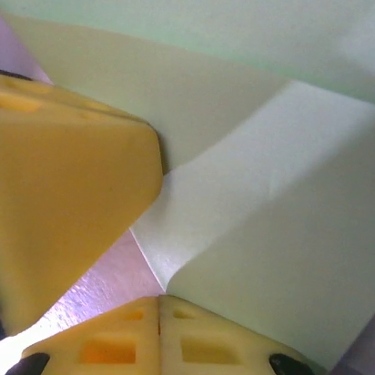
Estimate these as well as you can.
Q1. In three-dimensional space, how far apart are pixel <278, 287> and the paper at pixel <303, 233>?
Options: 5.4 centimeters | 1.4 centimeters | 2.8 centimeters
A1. 1.4 centimeters

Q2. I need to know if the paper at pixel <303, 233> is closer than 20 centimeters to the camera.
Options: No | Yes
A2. Yes

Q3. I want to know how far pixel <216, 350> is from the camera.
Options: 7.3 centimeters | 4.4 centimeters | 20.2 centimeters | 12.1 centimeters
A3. 7.3 centimeters

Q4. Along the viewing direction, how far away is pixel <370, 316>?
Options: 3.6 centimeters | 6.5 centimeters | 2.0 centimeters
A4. 6.5 centimeters

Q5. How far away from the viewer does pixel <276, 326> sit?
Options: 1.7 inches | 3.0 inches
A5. 3.0 inches

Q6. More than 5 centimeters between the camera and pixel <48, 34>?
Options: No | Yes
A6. Yes

